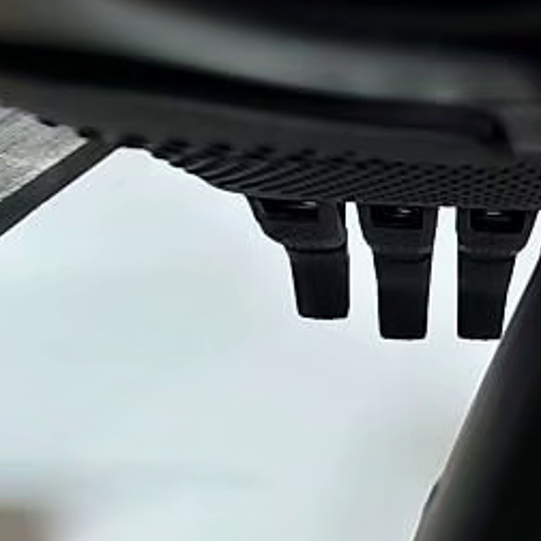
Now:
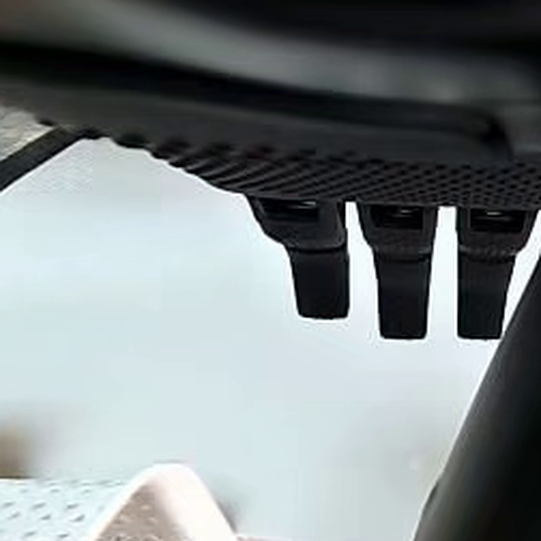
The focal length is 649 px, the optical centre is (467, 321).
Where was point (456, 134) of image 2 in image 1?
on the gripper
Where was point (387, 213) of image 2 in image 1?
on the gripper
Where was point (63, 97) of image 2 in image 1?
on the gripper
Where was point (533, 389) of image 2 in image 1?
on the gripper
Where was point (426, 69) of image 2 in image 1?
on the gripper
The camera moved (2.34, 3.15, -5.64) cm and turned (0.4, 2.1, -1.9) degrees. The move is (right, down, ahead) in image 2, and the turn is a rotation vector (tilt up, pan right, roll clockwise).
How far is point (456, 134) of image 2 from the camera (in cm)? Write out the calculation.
In image 1: it moves with the camera, so can't triangulate
Estimated depth ≈ 6.0 cm
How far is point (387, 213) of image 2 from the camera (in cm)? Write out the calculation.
In image 1: it moves with the camera, so can't triangulate
Estimated depth ≈ 13.9 cm
